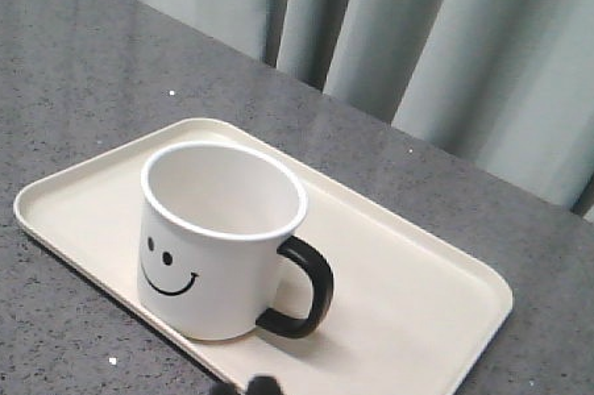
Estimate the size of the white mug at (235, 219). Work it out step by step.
Real size ≈ 11.4 cm
Edges: (235, 145), (235, 336)
Size in pixels = 336 - 145 = 191 px
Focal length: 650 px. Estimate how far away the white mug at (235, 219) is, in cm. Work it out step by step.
Depth = focal length × real size / size in pixels = 650 × 11.4 / 191 = 38.8 cm
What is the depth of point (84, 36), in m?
0.68
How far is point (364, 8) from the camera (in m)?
0.63
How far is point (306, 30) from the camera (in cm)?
68.3
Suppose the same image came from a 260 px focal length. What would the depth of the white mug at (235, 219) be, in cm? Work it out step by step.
Depth = focal length × real size / size in pixels = 260 × 11.4 / 191 = 15.5 cm
